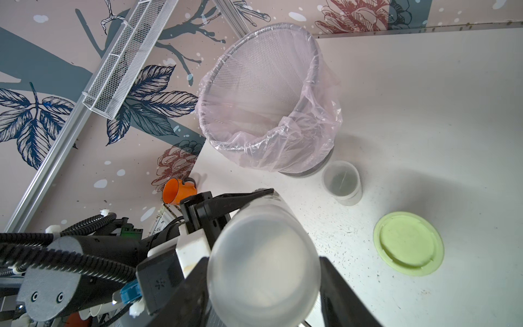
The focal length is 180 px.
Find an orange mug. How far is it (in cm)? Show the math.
Pixel: (178, 188)
Edges: (162, 192), (196, 190)
Span in pixels = √((196 - 162)² + (192 - 190)²) = 34 px
Real span ≈ 11.8 cm
Depth = focal length × real span / span in pixels = 180 × 11.8 / 34 = 62.5 cm
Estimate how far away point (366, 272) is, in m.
0.38
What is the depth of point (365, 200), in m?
0.42
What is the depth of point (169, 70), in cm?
65.5
